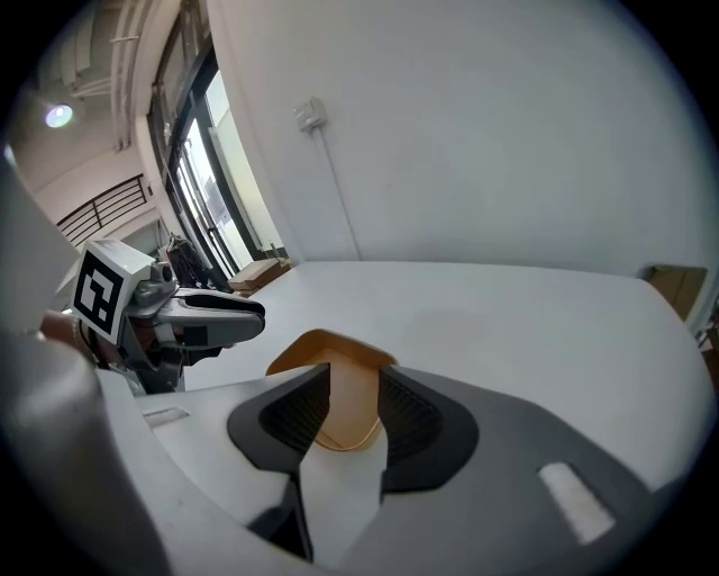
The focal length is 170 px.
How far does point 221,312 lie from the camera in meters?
0.127

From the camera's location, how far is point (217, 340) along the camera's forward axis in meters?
0.117

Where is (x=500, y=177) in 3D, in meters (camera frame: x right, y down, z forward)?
(0.327, -0.246, 0.282)

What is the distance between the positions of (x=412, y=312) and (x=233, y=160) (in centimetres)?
170.3

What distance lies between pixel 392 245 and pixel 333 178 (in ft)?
0.929

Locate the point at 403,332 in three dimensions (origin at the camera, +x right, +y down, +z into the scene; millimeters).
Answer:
(74, 77, 264)

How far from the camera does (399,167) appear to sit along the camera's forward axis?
0.382 m

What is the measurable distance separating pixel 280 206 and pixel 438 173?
1.893 ft

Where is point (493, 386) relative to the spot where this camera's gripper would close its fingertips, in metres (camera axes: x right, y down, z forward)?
(0.164, 0.065, 0.041)

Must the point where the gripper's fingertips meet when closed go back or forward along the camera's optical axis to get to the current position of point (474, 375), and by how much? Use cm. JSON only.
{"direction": "forward", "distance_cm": 6.3}

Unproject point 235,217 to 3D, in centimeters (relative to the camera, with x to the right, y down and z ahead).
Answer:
(-110.9, -60.5, 128.5)

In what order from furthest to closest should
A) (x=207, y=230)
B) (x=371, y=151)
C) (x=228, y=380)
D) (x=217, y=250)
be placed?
(x=217, y=250) > (x=207, y=230) > (x=371, y=151) > (x=228, y=380)

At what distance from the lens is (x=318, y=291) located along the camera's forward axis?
462 mm

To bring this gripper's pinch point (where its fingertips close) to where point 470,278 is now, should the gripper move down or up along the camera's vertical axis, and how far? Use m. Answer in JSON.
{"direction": "up", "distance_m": 0.066}

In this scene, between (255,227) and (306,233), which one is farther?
(255,227)

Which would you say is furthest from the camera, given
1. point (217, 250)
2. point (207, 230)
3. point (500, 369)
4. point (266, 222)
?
point (217, 250)

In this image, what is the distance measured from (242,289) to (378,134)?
78.5 cm

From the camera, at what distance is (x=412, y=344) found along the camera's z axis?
0.239 meters

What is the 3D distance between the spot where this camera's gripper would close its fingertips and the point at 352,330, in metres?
0.202

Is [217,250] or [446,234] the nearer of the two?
[446,234]

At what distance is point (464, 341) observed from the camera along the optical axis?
212mm

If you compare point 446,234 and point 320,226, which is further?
point 320,226

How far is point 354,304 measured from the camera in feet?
1.205

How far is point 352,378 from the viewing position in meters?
0.219

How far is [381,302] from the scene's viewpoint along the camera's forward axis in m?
0.345

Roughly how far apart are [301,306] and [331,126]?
0.516 metres

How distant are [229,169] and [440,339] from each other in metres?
1.840
